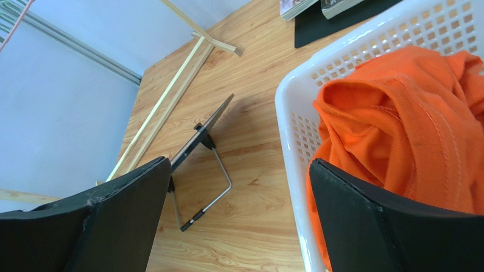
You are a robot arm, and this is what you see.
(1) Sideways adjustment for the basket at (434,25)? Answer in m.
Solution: Roughly 0.20 metres right for the basket at (434,25).
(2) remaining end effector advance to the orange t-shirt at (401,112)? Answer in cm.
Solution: 3 centimetres ahead.
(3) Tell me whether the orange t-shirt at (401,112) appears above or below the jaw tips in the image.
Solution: In the image, the orange t-shirt at (401,112) is above the jaw tips.
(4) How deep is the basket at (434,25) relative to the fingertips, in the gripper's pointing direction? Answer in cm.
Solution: Around 16 centimetres forward.
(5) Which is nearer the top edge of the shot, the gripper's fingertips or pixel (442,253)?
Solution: The gripper's fingertips are closer to the top edge than pixel (442,253).
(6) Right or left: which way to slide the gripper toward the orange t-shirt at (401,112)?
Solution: I'm going with right.
